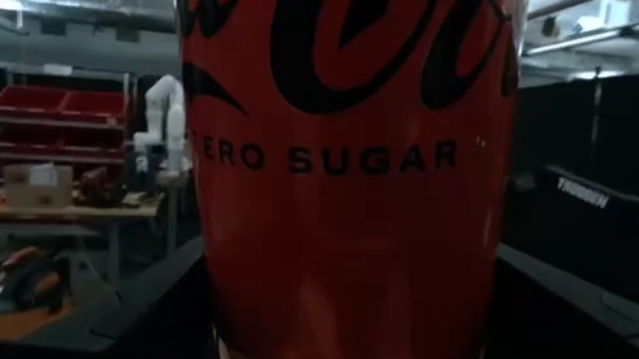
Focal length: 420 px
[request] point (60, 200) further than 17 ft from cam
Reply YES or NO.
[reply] NO
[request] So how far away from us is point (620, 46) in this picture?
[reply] 15.3 ft
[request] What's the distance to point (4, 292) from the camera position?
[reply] 6.1 ft
